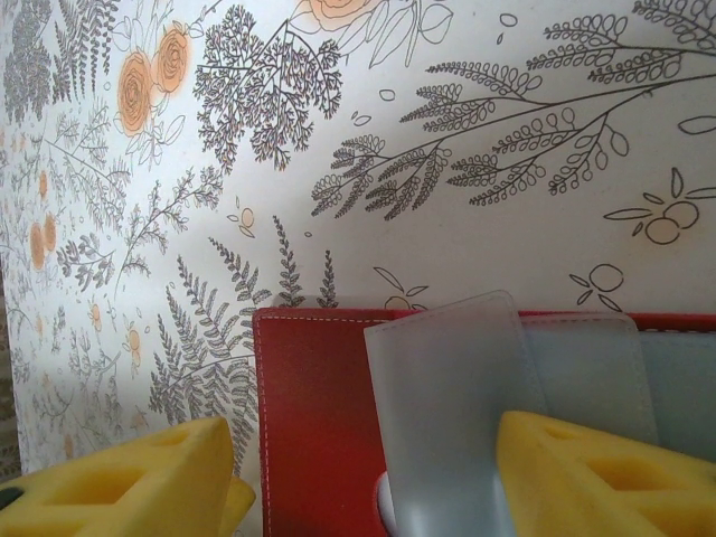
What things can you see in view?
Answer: A patterned cloth, a red stitched item with translucent sleeves, and yellow gripper fingers.
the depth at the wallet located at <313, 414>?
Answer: roughly 13 cm
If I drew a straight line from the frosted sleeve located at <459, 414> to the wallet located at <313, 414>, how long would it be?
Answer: roughly 5 cm
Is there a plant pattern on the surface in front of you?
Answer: Yes, leaves and flowers.
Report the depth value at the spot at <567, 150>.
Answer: roughly 9 cm
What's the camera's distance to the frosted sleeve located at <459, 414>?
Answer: roughly 10 cm
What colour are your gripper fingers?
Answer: My gripper fingers are yellow.
